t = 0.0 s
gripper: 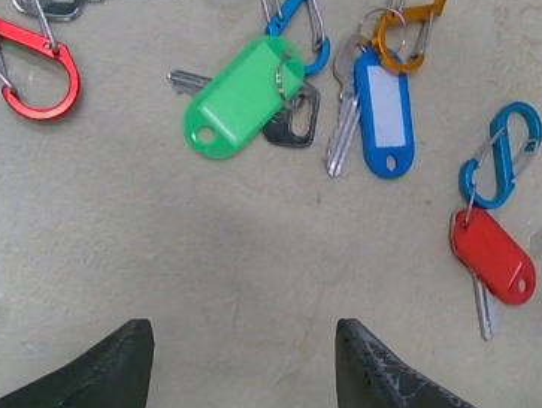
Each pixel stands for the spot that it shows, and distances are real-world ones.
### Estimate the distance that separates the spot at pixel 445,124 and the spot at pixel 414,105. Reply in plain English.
0.016 m or so.

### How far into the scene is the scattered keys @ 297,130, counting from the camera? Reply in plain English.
Somewhere near 0.205 m.

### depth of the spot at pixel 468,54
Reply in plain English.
Estimated at 0.237 m.

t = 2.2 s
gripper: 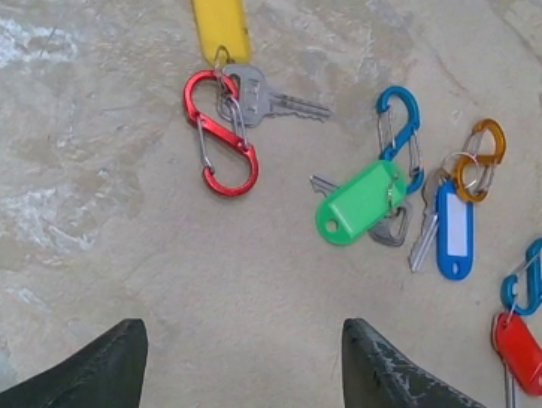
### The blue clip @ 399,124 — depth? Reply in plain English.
It's 0.279 m away.

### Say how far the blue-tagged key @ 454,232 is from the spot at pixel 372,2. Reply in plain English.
0.118 m or so.

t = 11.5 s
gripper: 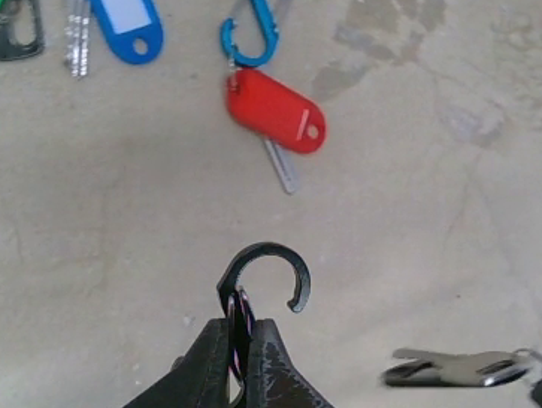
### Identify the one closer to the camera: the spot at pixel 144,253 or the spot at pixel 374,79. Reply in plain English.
That's the spot at pixel 144,253.

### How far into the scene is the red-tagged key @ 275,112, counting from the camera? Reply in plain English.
0.230 m or so.

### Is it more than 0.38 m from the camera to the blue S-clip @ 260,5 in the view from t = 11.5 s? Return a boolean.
false

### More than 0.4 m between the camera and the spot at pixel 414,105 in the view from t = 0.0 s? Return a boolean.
false

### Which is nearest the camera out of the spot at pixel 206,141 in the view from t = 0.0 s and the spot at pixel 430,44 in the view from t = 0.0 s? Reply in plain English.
The spot at pixel 206,141 in the view from t = 0.0 s is the nearer one.

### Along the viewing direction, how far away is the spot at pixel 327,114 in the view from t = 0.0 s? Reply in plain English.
The camera is 0.210 m from the spot at pixel 327,114 in the view from t = 0.0 s.

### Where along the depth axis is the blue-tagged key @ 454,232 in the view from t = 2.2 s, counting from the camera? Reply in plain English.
That's 0.278 m.

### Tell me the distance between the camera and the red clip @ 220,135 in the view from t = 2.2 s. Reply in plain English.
About 0.229 m from the camera.

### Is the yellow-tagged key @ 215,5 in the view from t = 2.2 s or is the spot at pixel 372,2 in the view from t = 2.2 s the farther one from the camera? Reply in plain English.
My answer is the spot at pixel 372,2 in the view from t = 2.2 s.

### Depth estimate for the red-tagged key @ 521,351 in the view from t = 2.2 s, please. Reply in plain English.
0.280 m from the camera.

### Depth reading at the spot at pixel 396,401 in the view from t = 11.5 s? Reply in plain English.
It's roughly 0.263 m from the lens.

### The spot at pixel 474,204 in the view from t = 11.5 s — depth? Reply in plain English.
Around 0.291 m.

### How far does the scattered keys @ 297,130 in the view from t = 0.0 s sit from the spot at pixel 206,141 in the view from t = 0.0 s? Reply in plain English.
That's roughly 0.033 m.

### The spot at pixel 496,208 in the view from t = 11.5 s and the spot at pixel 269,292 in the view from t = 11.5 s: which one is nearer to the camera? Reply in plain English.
I'd say the spot at pixel 269,292 in the view from t = 11.5 s.

